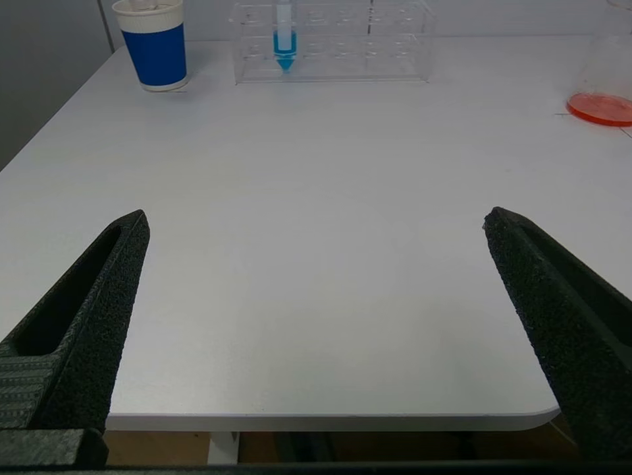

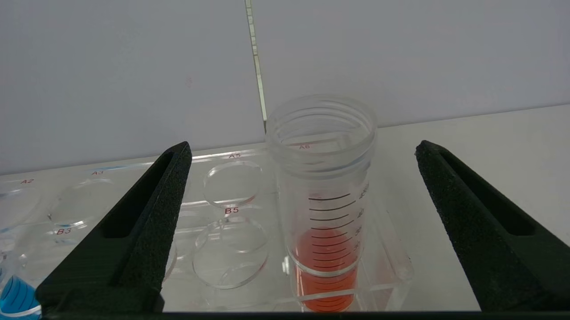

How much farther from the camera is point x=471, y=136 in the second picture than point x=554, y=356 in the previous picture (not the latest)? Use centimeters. 18.2 cm
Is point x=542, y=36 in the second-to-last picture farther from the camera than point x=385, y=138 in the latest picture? Yes
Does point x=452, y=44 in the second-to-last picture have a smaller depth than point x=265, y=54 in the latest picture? No
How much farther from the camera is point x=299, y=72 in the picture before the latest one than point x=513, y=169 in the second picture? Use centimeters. 29.9 cm
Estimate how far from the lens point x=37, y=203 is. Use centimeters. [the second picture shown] 25.2 cm
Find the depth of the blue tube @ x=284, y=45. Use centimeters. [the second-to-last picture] 51.8 cm
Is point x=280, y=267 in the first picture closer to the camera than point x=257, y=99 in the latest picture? No
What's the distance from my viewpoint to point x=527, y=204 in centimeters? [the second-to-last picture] 34.7 cm
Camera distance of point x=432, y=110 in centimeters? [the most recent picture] 28.3 cm
